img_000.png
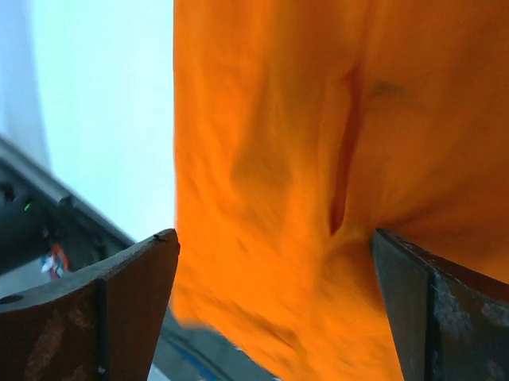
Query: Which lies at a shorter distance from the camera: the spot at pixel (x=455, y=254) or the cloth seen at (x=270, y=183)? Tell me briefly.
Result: Going with the spot at pixel (x=455, y=254).
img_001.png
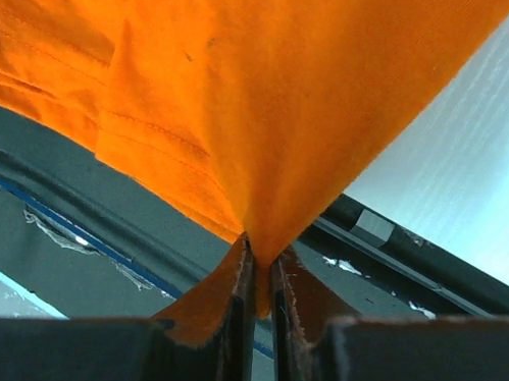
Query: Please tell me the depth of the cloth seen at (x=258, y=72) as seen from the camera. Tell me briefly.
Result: The cloth seen at (x=258, y=72) sits about 124 mm away.
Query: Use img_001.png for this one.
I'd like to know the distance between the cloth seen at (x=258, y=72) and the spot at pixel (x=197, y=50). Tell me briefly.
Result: Around 22 mm.
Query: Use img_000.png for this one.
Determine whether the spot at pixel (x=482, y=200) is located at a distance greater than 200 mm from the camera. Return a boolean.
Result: False
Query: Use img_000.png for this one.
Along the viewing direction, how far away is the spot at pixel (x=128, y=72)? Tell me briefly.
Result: Depth: 213 mm.
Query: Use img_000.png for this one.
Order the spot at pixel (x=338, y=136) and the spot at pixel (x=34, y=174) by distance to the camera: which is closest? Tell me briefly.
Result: Closer: the spot at pixel (x=338, y=136)
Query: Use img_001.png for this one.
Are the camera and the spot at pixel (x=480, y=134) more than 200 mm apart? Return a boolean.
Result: False
